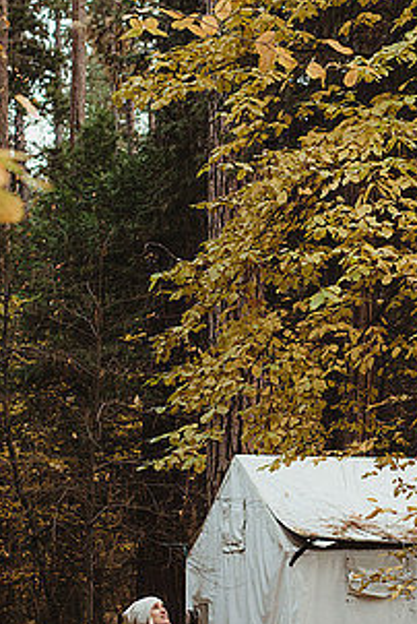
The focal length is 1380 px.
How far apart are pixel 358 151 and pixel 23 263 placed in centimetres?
1155

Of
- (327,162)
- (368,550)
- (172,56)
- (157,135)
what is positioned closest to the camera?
(327,162)

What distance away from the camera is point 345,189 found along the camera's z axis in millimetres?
15312

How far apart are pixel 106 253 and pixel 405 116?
7240 millimetres

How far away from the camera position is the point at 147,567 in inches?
745

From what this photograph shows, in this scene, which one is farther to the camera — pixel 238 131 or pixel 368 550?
pixel 368 550

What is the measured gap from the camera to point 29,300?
18962mm

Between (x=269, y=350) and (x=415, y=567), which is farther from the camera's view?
(x=415, y=567)

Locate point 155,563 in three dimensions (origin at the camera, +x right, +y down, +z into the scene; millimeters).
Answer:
(-710, 3399, 18882)

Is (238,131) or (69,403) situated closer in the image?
(238,131)

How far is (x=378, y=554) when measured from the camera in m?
13.6

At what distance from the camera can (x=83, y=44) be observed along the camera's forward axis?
2959 cm

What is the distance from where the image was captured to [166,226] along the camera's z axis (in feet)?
60.6

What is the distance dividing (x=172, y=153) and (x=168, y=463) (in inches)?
246

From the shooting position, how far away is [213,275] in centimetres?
1030

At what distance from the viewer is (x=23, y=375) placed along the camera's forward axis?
62.9ft

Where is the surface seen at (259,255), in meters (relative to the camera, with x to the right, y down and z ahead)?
(0.37, -0.42, 10.14)

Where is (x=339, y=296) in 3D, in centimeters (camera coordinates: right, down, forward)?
(89, -11, 937)

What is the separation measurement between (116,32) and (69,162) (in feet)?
13.0

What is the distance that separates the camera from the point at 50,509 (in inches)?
736

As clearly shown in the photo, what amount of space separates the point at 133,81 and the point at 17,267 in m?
9.84

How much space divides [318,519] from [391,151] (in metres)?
4.53

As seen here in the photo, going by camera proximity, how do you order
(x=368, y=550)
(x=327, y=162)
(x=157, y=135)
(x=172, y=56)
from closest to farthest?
(x=327, y=162) → (x=172, y=56) → (x=368, y=550) → (x=157, y=135)
